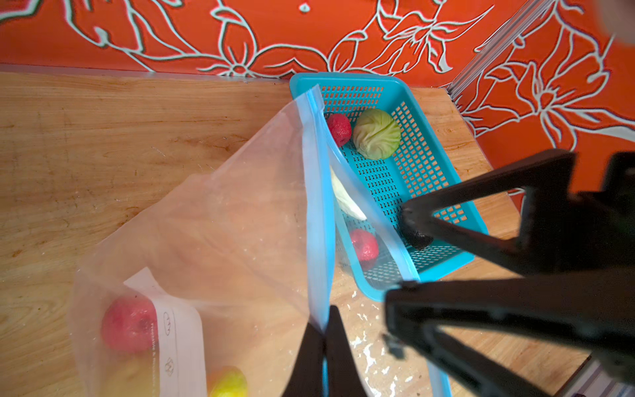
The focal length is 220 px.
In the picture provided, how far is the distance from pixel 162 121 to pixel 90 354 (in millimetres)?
311

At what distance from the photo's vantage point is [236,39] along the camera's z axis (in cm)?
43.0

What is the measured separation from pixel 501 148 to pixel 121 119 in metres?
0.93

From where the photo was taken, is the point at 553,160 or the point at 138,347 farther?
the point at 138,347

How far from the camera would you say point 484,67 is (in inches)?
27.06

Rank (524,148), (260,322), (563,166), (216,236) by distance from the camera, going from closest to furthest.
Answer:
(563,166), (260,322), (216,236), (524,148)

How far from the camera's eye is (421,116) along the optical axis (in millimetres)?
442

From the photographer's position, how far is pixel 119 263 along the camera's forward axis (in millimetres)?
287

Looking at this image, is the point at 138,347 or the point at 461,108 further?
the point at 461,108

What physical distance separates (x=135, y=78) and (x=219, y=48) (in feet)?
0.51

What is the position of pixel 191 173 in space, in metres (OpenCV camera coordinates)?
(-0.213, -0.025, 0.362)

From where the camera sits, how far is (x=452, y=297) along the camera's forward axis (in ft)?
0.21

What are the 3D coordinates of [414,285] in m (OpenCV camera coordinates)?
(0.031, 0.030, 0.074)

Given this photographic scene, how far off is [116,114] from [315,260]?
0.45 m

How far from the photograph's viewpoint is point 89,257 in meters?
0.28

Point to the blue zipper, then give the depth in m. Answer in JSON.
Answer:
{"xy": [314, 205], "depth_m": 0.100}

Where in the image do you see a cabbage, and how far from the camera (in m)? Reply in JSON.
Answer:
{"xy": [377, 134], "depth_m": 0.423}

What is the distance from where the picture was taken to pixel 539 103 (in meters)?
0.58

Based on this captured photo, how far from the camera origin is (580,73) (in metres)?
0.51
